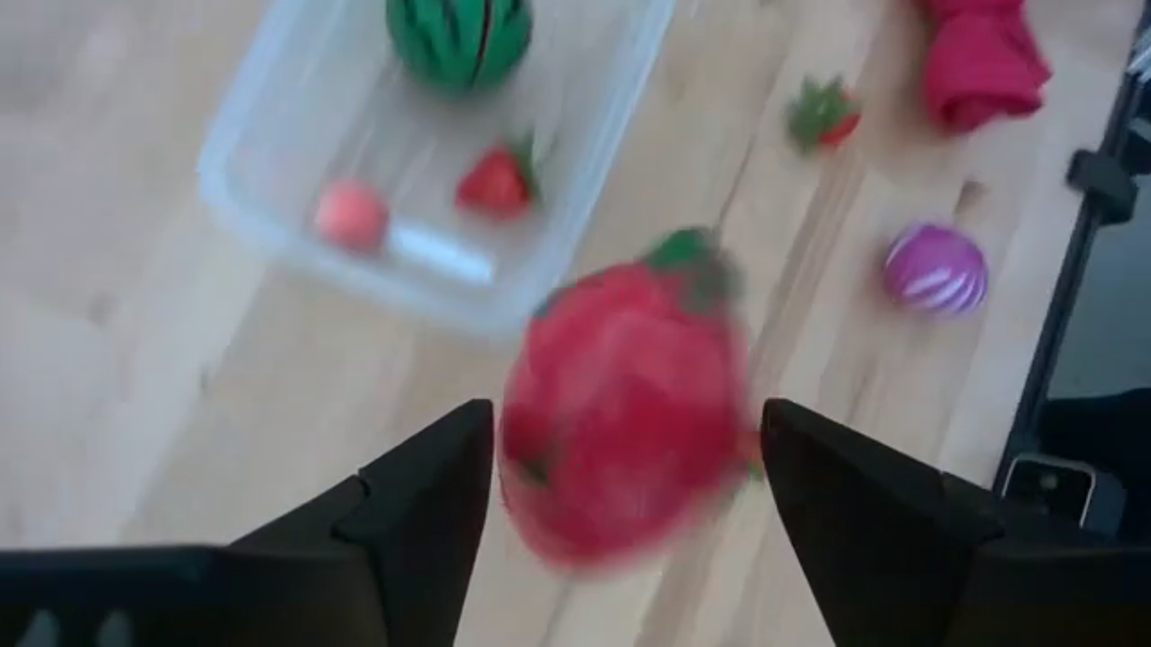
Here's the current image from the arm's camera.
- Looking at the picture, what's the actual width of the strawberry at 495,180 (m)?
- 0.036 meters
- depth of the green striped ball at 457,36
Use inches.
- 9.2 inches
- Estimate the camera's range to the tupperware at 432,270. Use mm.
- 278 millimeters
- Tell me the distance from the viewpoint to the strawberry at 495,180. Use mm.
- 257 millimeters
